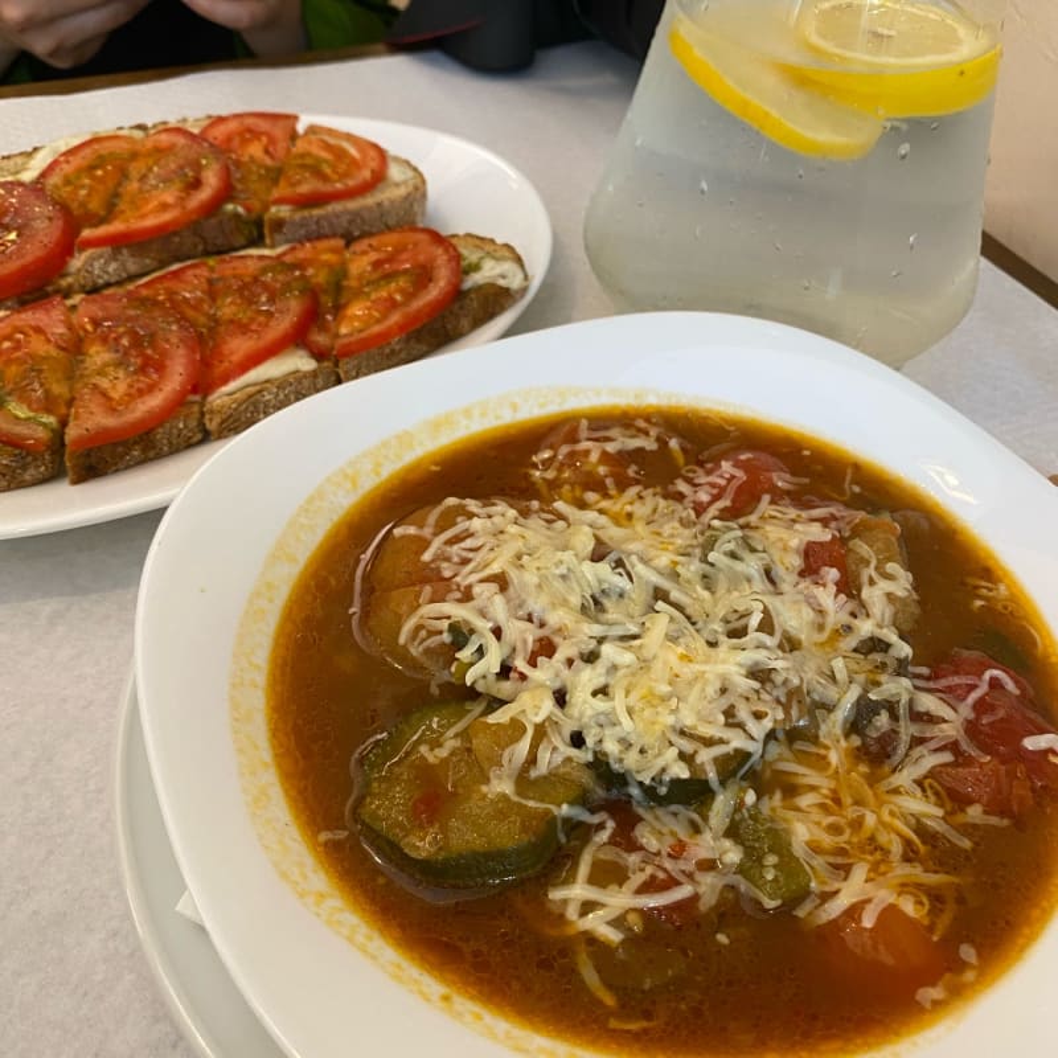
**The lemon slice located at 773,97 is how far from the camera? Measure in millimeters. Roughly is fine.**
409 millimeters

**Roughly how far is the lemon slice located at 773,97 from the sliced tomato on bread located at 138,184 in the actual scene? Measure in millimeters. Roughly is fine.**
225 millimeters

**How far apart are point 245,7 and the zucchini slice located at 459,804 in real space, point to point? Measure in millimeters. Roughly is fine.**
437 millimeters

